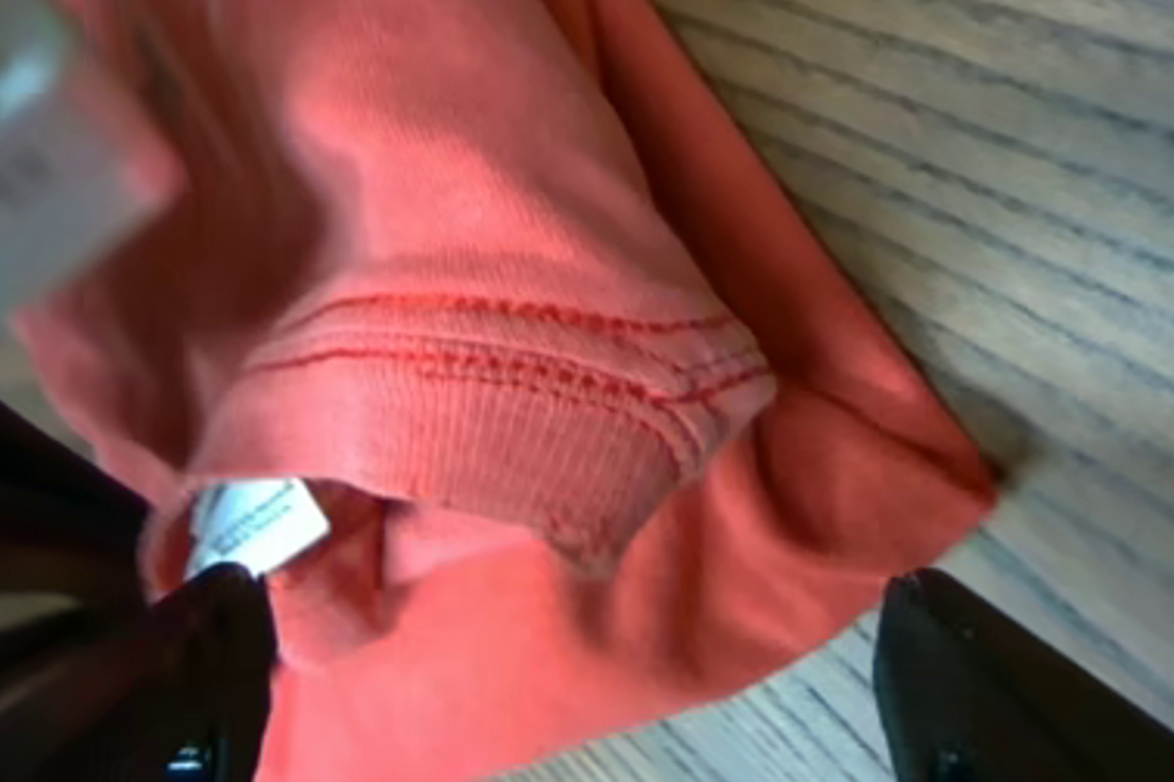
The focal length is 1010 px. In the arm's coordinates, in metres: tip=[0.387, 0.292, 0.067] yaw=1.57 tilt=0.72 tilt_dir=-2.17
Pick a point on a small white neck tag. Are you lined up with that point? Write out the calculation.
Small white neck tag: pixel (259, 519)
Going straight down, the gripper lands at: (839, 471)
Gap right in the picture ≈ -0.067 m
Gap up in the picture ≈ -0.007 m
Picture right, in the arm's axes = (cos(yaw), sin(yaw)) = (cos(1.57), sin(1.57)) = (0.001, 1.000)
Picture up, in the arm's axes = (-sin(yaw), cos(yaw)) = (-1.000, 0.001)
Move = gap right × picture right + gap up × picture up = -0.067 × (0.001, 1.000) + (-0.007) × (-1.000, 0.001) = (0.007, -0.067) m
Target = tip + move = (0.387, 0.292) + (0.007, -0.067) = (0.394, 0.225) m
Length of the move = √(0.007² + (-0.067)²) = 0.067 m
Lined up (within 0.02 m)? 0.067 ≥ 0.02, so no
